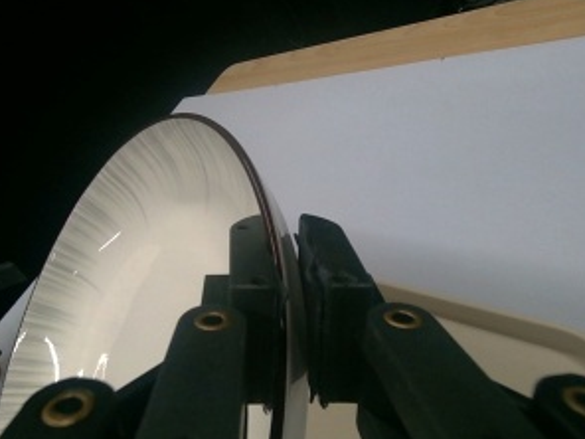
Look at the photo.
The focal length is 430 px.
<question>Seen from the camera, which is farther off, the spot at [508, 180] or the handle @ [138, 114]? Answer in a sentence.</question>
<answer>There isn't a handle in this view.</answer>
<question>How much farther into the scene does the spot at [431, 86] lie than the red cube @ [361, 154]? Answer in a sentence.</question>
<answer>The camera can't see the red cube from here.</answer>
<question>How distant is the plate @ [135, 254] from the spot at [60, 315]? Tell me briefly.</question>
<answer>Just about 4.8 centimetres.</answer>
